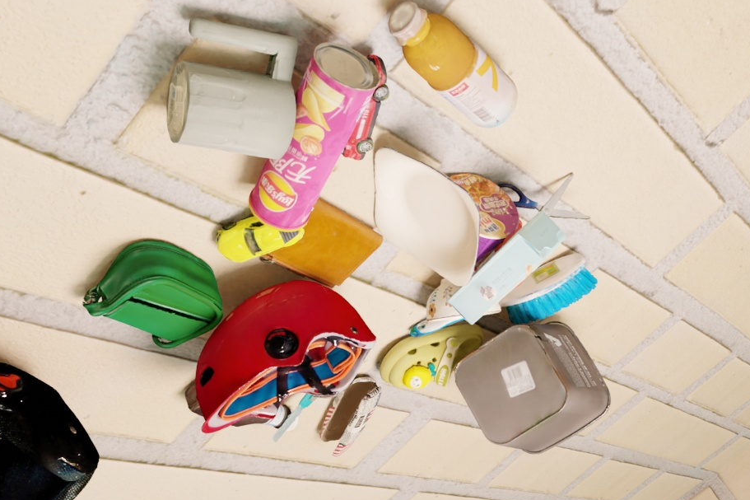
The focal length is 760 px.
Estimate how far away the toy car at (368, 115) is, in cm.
82.5
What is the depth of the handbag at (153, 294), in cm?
89.1
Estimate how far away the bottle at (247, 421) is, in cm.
113.4
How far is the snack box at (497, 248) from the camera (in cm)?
110.8
